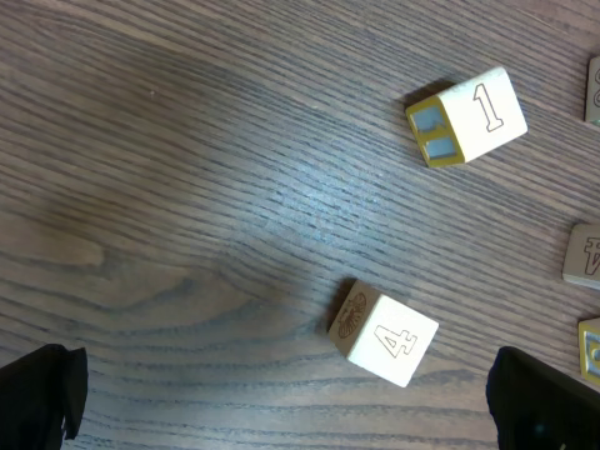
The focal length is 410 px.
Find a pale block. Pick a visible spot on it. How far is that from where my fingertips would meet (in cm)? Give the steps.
Where the fingertips would meet: at (268, 370), depth ≈ 9.5 cm
Pale block: at (383, 333), depth ≈ 16.3 cm
Forward = object depth - fingertip depth = 16.3 - 9.5 = 6.8 cm
Right of the fingertips ≈ 4.5 cm
Down from the fingertips ≈ 0.9 cm
Distance = √(forward² + right² + down²) = √(6.8² + 4.5² + 0.9²) = 8.2 cm
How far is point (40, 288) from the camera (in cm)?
17.1
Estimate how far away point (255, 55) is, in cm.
17.8
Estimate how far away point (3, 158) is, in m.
0.166
